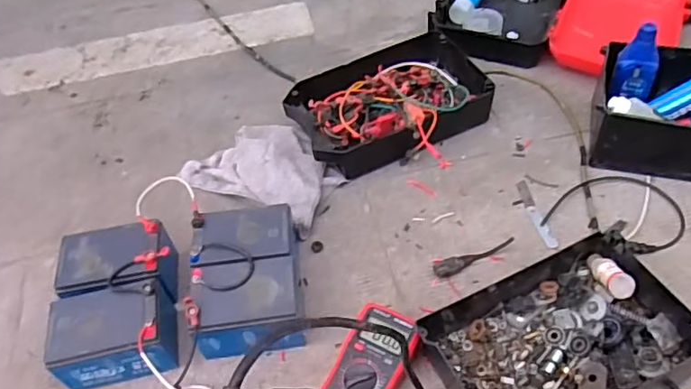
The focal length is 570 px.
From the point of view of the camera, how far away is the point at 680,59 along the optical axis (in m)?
1.017

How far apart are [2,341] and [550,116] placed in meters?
1.021

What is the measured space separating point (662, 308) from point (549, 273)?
155 millimetres

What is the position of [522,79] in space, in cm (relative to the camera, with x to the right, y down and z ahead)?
(36.4, -23.6, 117.9)

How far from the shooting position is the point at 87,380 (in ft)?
2.650

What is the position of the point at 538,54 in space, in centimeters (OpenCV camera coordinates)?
(40.7, -29.5, 120.8)

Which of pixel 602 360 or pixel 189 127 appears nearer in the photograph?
pixel 602 360

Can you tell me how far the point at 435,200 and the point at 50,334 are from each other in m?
0.619

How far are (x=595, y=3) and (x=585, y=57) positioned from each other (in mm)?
232

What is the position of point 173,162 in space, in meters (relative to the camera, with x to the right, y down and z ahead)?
(-0.330, -0.062, 1.113)

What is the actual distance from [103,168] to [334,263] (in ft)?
1.694

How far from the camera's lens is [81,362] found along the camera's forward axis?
0.760 meters

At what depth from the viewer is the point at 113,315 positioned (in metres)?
0.796

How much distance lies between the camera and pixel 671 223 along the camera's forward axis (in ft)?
3.012

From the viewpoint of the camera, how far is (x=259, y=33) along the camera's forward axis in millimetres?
1380

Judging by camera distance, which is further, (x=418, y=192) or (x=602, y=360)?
(x=418, y=192)

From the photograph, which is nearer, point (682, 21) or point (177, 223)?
point (177, 223)

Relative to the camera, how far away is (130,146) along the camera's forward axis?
1.160 meters

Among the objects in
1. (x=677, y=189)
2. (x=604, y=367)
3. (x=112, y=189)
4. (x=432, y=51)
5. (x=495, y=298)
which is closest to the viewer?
(x=604, y=367)

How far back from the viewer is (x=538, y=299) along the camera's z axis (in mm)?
831

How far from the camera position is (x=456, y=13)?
1.304 m

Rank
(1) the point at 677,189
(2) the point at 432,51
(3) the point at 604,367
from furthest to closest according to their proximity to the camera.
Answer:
(2) the point at 432,51, (1) the point at 677,189, (3) the point at 604,367

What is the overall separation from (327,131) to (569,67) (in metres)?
0.517
